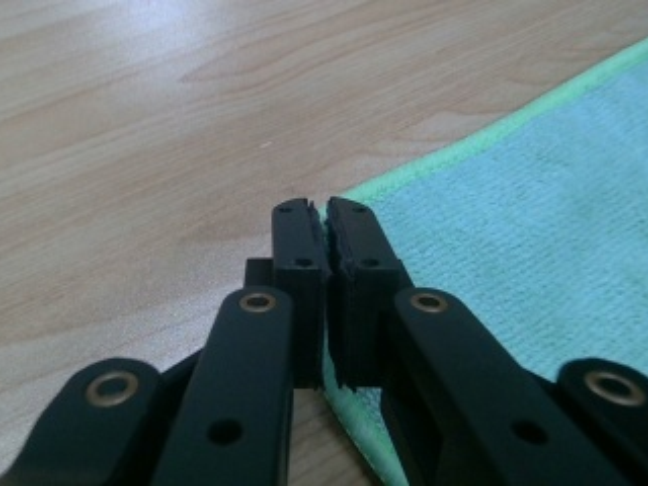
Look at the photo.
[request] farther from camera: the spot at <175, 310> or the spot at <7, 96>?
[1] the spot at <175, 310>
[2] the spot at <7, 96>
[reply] 2
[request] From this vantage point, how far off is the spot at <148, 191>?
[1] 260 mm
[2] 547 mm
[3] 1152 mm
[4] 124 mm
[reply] 4
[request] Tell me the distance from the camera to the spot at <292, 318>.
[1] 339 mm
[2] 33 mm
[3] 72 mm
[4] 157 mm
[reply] 3
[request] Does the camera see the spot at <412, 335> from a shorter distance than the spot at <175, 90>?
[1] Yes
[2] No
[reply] 1
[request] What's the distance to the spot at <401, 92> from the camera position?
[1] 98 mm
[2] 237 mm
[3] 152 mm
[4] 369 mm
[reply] 3
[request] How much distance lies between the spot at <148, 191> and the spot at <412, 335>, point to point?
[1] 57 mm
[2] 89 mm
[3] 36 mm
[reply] 2
